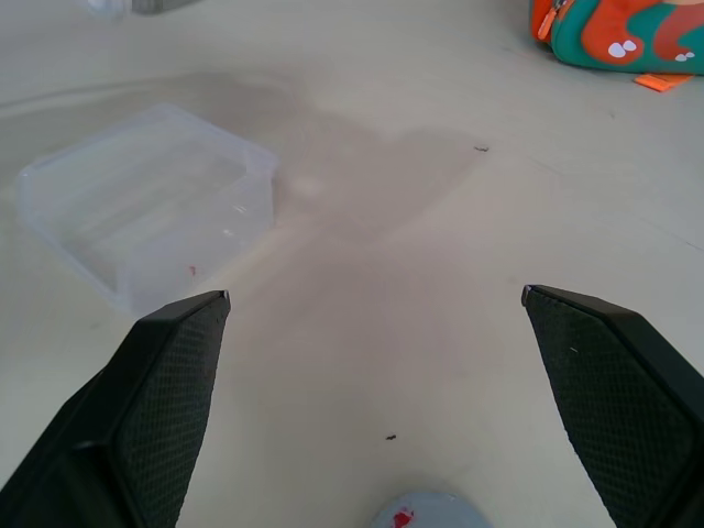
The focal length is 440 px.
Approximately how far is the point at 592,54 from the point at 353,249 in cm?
30.5

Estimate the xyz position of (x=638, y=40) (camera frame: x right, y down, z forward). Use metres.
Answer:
(0.245, -0.183, 0.363)

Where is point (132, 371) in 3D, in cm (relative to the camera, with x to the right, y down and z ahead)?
(-3.1, 1.7, 6.5)

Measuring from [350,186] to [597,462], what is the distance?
0.23 meters

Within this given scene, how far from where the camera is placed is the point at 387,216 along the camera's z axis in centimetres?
26.5

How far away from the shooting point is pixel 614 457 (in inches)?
2.76

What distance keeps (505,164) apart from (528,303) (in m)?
0.22

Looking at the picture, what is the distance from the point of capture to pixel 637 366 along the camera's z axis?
0.07 m

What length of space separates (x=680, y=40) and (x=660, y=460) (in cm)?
43.6

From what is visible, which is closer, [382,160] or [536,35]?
[382,160]

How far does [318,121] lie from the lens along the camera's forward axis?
1.102ft

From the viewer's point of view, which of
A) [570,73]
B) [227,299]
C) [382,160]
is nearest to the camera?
[227,299]

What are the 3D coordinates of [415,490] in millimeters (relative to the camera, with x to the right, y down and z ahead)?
(24, 79, 149)

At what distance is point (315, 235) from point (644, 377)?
0.665 ft

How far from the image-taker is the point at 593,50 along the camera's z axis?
14.87 inches

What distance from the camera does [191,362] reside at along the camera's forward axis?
7.8cm

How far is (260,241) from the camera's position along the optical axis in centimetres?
25.2

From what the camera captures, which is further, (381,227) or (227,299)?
(381,227)

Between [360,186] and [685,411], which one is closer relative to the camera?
[685,411]

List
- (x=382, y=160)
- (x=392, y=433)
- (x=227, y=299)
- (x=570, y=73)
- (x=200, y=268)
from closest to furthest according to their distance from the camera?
1. (x=227, y=299)
2. (x=392, y=433)
3. (x=200, y=268)
4. (x=382, y=160)
5. (x=570, y=73)

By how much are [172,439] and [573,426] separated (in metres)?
0.07

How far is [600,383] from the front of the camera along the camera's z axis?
7.4 cm

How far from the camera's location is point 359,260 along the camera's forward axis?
0.24 metres
